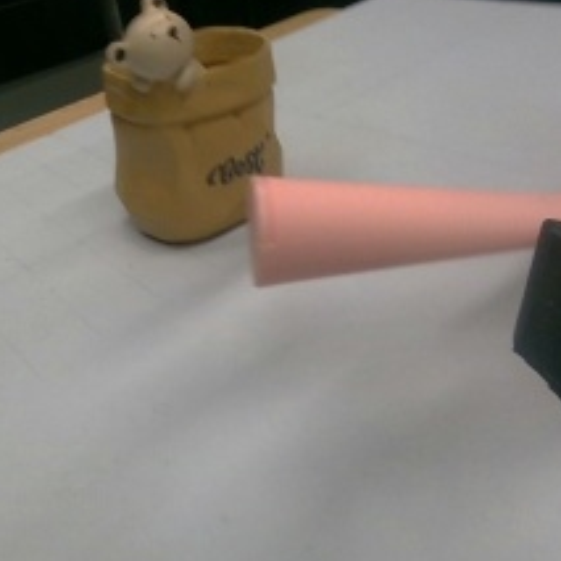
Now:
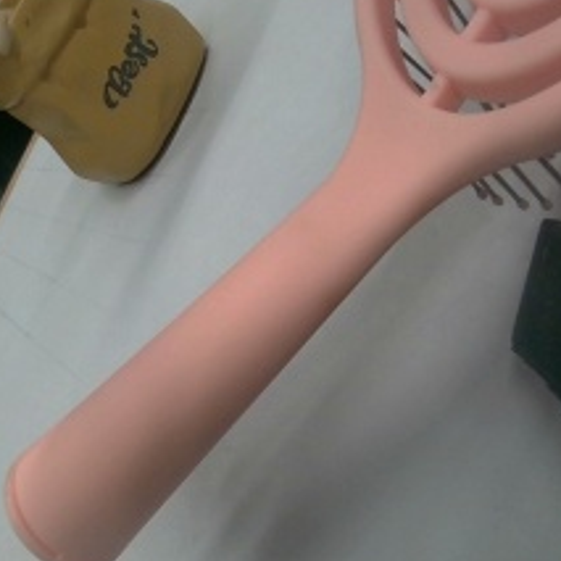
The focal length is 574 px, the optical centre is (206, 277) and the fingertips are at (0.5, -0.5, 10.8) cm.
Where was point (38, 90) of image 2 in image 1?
[173, 130]
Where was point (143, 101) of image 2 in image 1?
[229, 196]
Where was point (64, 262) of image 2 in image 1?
[48, 260]
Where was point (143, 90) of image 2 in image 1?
[235, 189]
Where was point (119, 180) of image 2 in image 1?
[149, 232]
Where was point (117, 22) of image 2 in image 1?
[255, 131]
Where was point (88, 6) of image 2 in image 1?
[248, 107]
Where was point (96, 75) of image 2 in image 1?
[218, 154]
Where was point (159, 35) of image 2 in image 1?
[268, 161]
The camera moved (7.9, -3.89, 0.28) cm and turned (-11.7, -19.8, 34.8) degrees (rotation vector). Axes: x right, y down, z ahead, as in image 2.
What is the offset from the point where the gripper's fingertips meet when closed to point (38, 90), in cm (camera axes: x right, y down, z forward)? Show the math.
Match in image 1: (173, 130)
Lens distortion: small
Corrected for the turn = (173, 130) rotated by (11.7, 19.8, -34.8) degrees = (244, -11)
Disparity in x = 244 - 38 = 206 px
Pixels from centre = 244 - 206 = 38 px
Depth = (focal length * move right - pixels from centre * move ahead) / disparity = (574 * 7.9 - 38 * 0.28) / 206 = (4534.6 - 10.64) / 206 = 4523.96 / 206 = 22.0 cm
Right of the camera = (x - centre x) * depth / focal length = (38 - 206) * 22.0 / 574 = -6.4 cm
Down from the camera = (y - centre y) * depth / focal length = (90 - 277) * 22.0 / 574 = -7.2 cm
From the fingertips = (right, down, depth) - fingertips = (-6.4, -7.2, 22.0) - (0.5, -0.5, 10.8) = (-6.9, -6.7, 11.2) cm
Would the fingertips close on that exact spot? no
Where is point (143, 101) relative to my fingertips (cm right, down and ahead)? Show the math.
Match in image 1: (229, 196)
Lens distortion: small
Corrected for the turn = (229, 196) rotated by (11.7, 19.8, -34.8) degrees = (337, 7)
Disparity in x = 337 - 143 = 194 px
Pixels from centre = 337 - 206 = 131 px
Depth = (focal length * move right - pixels from centre * move ahead) / disparity = (574 * 7.9 - 131 * 0.28) / 194 = (4534.6 - 36.68) / 194 = 4497.92 / 194 = 23.2 cm
Right of the camera = (x - centre x) * depth / focal length = (143 - 206) * 23.2 / 574 = -2.5 cm
Down from the camera = (y - centre y) * depth / focal length = (101 - 277) * 23.2 / 574 = -7.1 cm
From the fingertips = (right, down, depth) - fingertips = (-2.5, -7.1, 23.2) - (0.5, -0.5, 10.8) = (-3.0, -6.6, 12.4) cm
Would the fingertips close on that exact spot? no
